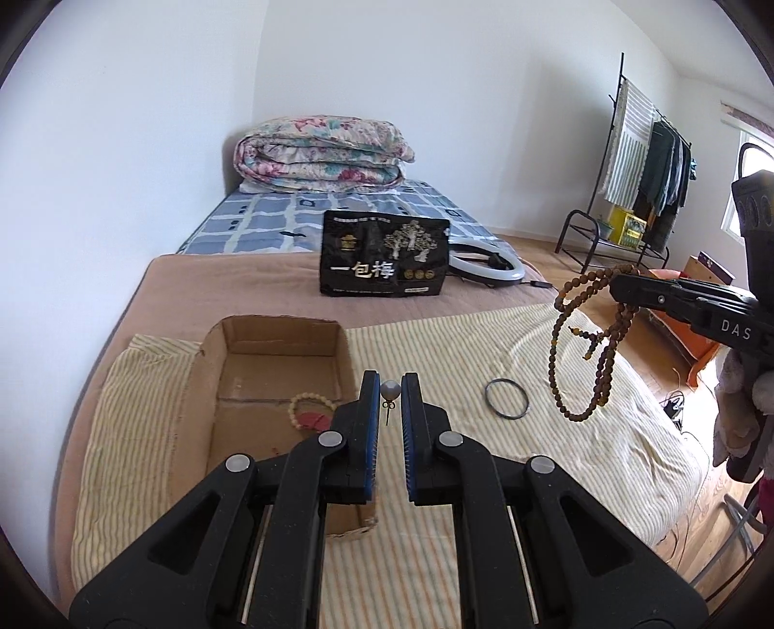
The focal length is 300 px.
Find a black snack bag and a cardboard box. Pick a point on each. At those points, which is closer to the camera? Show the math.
Black snack bag: at (375, 254), depth ≈ 51.7 cm
Cardboard box: at (251, 363), depth ≈ 35.7 cm
Comparison: 35.7 < 51.7
Closer: cardboard box
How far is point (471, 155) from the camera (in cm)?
166.5
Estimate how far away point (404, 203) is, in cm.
114.7
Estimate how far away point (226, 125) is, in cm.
87.6
